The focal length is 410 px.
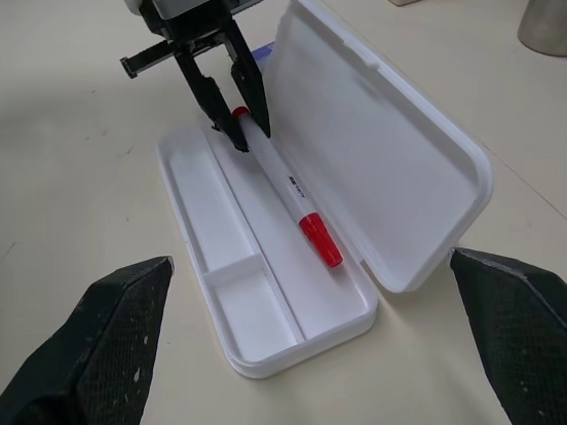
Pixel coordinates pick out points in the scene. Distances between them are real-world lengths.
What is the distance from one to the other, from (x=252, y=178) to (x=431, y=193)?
0.14 metres

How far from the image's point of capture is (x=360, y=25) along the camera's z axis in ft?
1.46

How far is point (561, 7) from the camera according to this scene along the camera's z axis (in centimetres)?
36.4

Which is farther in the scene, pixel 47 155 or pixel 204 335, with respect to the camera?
pixel 47 155

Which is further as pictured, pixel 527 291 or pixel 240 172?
pixel 240 172

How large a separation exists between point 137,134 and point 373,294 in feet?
0.78

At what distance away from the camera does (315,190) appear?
278 millimetres

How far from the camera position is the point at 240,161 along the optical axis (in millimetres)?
310

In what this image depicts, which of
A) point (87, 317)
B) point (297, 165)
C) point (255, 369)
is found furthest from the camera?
point (297, 165)

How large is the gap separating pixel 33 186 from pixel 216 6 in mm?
200

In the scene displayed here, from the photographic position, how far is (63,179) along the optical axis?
1.034 ft

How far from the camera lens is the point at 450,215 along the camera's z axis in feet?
0.61

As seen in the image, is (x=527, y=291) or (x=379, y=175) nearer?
(x=527, y=291)

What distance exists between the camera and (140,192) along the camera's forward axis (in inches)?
11.78

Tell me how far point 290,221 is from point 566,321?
210 millimetres

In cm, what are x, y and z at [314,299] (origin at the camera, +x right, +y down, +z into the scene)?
(1.8, 5.1, 23.5)

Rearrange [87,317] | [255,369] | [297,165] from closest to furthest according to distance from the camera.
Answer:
1. [87,317]
2. [255,369]
3. [297,165]

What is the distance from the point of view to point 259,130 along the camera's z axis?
0.28m

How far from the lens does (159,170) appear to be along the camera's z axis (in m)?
0.31

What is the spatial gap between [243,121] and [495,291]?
223 mm

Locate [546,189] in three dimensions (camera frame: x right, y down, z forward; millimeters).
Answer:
(184, -16, 287)

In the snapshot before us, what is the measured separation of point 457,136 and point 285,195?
0.394ft

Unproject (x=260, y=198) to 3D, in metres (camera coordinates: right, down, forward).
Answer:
(-0.016, -0.009, 0.285)
